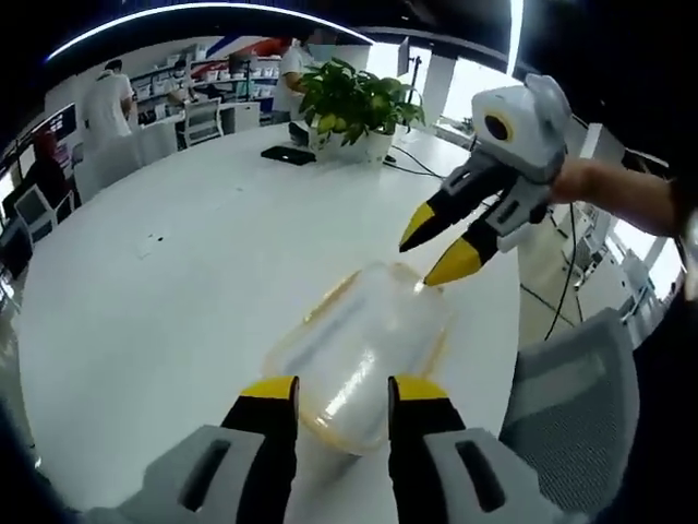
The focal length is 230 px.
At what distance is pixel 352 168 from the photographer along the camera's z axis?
620 millimetres

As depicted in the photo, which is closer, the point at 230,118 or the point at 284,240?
the point at 284,240

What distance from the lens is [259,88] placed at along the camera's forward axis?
3681mm

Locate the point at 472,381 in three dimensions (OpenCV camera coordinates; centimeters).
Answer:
(15.6, 13.7, 22.9)

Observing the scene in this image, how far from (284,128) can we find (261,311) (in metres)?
1.027

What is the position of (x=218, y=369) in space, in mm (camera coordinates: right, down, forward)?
(-133, 104, 199)

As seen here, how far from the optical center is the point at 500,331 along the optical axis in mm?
288

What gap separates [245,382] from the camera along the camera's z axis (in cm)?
19.7

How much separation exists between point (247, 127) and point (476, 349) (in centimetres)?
342.4

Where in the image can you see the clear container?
[360,349]

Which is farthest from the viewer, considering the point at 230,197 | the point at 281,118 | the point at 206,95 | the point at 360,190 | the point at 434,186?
the point at 206,95

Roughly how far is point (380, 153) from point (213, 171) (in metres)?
0.486

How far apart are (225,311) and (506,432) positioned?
41.0 cm

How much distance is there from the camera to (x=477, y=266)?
0.501 ft

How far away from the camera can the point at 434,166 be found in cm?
80.9

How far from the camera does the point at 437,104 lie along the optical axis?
11.832 ft

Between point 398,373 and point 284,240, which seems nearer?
point 398,373

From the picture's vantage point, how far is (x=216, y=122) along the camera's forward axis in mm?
2138
